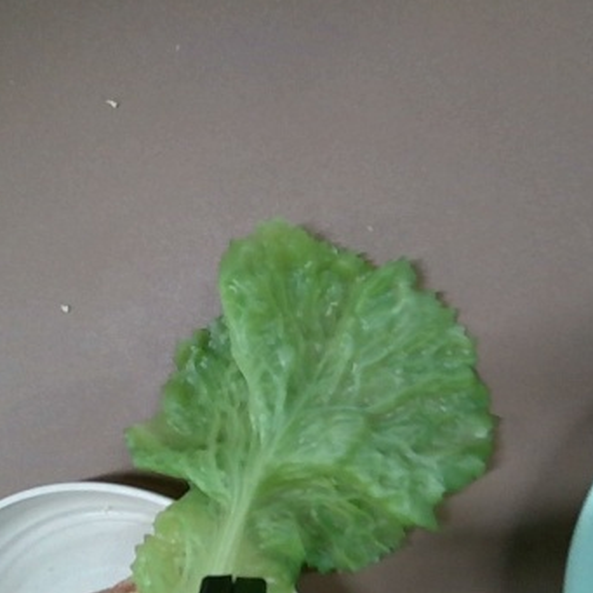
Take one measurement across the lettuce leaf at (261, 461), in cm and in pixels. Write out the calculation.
Actual size ≈ 10.1 cm
Edges: (161, 407), (404, 539)
Apparent size = sqrt((404 - 161)^2 + (539 - 407)^2) = 277 px
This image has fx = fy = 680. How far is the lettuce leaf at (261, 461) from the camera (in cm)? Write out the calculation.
Distance from the camera = focal length * actual size / apparent size = 680 * 10.1 / 277 = 24.8 cm
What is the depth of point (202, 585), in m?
0.154
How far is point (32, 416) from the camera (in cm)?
28.7
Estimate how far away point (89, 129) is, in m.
0.271
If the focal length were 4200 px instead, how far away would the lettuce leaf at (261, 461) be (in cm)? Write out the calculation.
Distance from the camera = focal length * actual size / apparent size = 4200 * 10.1 / 277 = 153.1 cm
